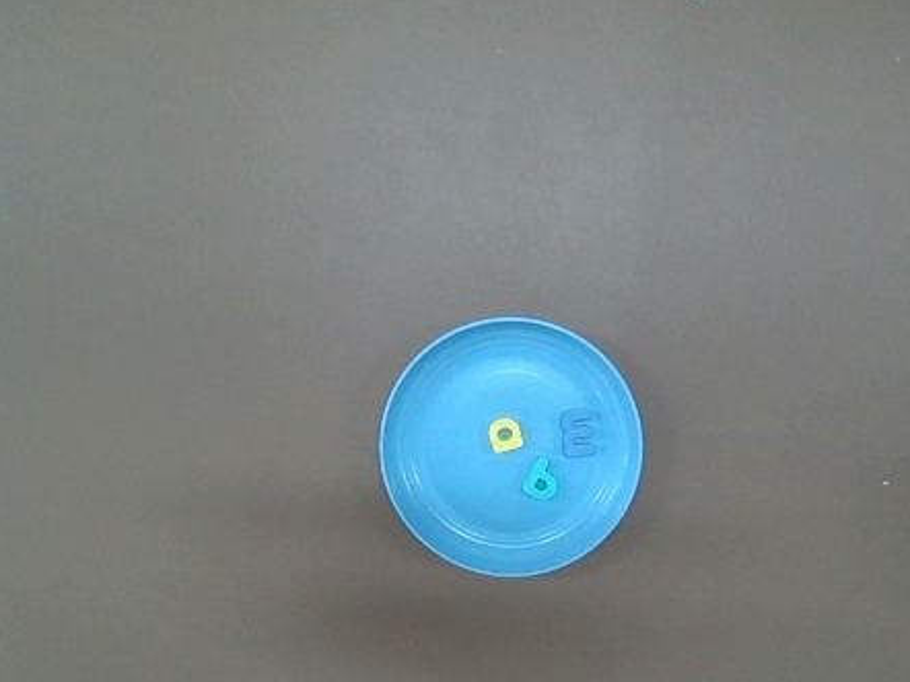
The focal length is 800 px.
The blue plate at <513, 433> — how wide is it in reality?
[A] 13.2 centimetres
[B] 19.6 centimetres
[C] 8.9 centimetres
[B]
